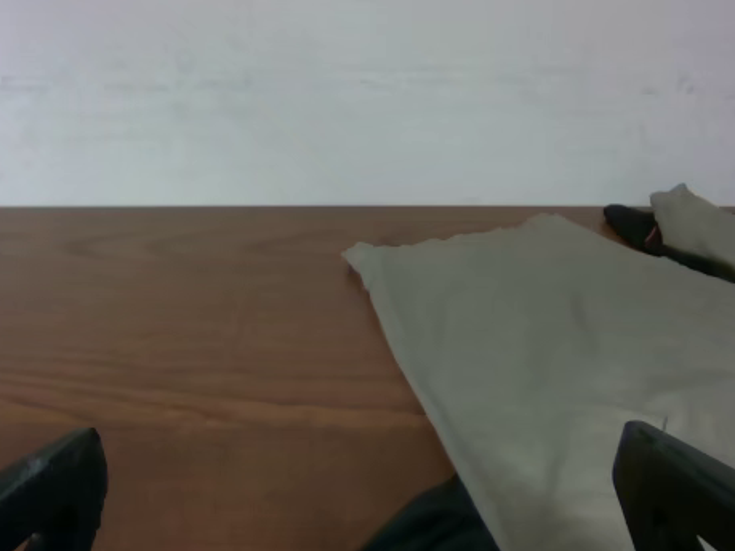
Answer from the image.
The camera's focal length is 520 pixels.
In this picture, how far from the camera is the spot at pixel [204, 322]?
The camera sees the spot at pixel [204, 322] at a depth of 414mm.

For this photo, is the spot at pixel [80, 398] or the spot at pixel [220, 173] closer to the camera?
Of the spot at pixel [80, 398] and the spot at pixel [220, 173], the lower depth value goes to the spot at pixel [80, 398].

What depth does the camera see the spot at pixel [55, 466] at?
The spot at pixel [55, 466] appears at a camera distance of 79mm.

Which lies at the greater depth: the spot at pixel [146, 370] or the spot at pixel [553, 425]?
Between the spot at pixel [146, 370] and the spot at pixel [553, 425], the object deeper in the scene is the spot at pixel [146, 370].

